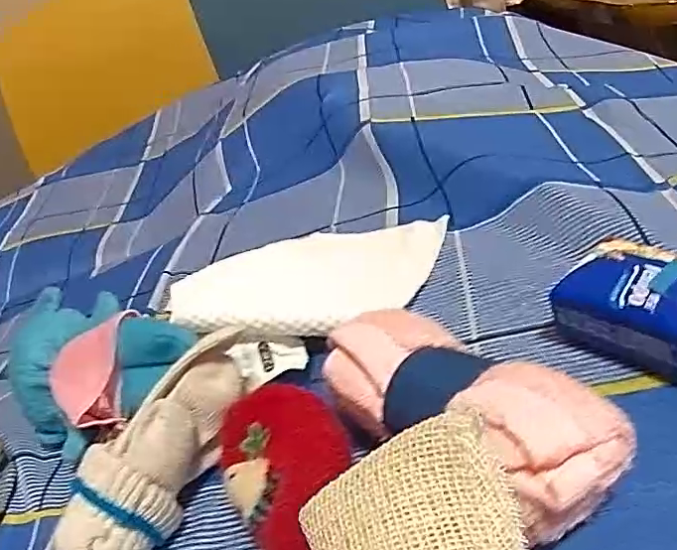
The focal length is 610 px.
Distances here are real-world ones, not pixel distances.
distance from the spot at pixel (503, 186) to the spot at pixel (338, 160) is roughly 182 millimetres
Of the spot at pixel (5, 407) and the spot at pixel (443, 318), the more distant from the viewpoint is the spot at pixel (5, 407).
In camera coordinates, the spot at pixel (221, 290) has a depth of 320 millimetres.
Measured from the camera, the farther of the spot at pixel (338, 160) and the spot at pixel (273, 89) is the spot at pixel (273, 89).
